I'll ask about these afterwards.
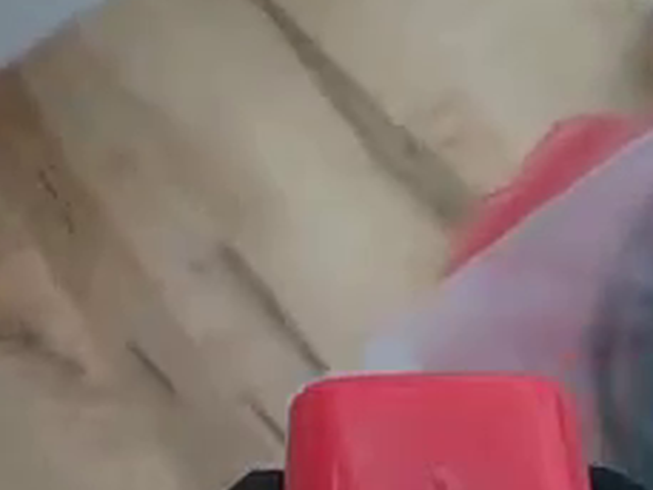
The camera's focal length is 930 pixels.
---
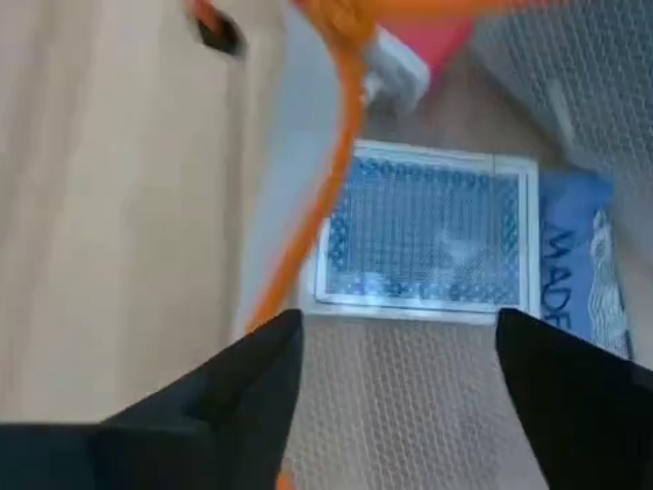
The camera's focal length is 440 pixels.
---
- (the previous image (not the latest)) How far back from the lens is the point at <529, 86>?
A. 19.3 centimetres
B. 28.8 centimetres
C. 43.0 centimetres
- A
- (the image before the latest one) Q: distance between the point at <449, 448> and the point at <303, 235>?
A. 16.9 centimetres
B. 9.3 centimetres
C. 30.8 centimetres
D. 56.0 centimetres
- B
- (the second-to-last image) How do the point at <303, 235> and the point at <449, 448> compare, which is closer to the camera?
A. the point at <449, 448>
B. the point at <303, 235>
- A
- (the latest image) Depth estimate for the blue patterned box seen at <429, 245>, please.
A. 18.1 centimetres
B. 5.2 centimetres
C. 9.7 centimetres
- A
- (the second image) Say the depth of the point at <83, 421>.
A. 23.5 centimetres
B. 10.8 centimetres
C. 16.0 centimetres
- C
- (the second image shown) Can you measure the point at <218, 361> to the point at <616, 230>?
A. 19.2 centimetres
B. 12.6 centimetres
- A
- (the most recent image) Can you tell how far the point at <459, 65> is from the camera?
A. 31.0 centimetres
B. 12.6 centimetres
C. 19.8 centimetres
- C
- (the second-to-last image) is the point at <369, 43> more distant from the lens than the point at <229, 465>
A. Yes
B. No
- A
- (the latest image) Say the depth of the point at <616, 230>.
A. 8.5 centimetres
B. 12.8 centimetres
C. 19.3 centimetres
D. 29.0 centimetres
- C
